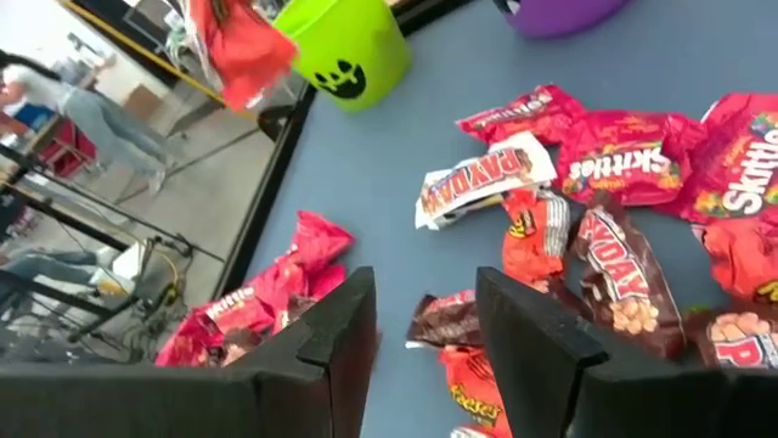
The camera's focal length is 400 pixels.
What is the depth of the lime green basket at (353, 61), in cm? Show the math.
Physical size: about 11.9 cm
Edge pixels: (297, 70), (395, 21)
Size in pixels = sqrt((395 - 297)^2 + (70 - 21)^2) = 110 px
Depth = focal length * physical size / size in pixels = 400 * 11.9 / 110 = 43.3 cm
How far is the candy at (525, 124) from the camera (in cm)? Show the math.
Physical size: about 6.9 cm
Edge pixels: (485, 141), (577, 102)
Size in pixels = sqrt((577 - 485)^2 + (141 - 102)^2) = 100 px
Depth = focal length * physical size / size in pixels = 400 * 6.9 / 100 = 27.6 cm
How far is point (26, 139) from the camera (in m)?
2.84
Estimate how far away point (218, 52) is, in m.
0.14
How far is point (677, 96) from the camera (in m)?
0.24
